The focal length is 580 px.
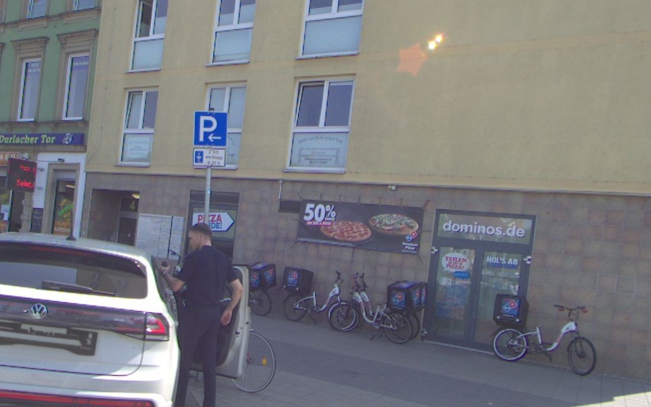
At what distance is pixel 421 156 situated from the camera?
43.8 ft

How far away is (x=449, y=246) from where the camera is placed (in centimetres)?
1299

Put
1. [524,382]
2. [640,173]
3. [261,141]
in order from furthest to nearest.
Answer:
[261,141] > [640,173] > [524,382]

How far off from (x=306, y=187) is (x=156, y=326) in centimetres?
1112

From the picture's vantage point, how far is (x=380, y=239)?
44.3 feet

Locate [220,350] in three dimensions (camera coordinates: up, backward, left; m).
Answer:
(-1.33, -5.33, 0.99)

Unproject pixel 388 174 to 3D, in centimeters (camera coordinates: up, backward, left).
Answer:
(59, -1356, -137)

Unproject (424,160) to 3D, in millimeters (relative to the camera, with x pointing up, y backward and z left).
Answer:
(873, -13281, -2102)

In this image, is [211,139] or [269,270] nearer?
[211,139]

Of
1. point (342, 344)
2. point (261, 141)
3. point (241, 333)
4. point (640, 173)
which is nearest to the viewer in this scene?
point (241, 333)

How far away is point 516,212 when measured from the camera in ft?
41.1

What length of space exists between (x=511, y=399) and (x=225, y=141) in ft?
16.6

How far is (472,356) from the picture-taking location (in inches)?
461

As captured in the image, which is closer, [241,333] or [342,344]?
[241,333]

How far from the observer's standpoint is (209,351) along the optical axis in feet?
16.7

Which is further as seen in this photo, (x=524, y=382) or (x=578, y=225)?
(x=578, y=225)

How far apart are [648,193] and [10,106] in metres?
18.9

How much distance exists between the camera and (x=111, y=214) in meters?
18.2

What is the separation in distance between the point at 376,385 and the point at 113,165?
1209cm

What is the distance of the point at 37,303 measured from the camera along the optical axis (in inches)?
118

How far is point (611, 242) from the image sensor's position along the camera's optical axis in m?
11.8

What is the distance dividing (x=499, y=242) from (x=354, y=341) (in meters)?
3.63

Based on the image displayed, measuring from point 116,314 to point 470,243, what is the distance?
10.5 meters
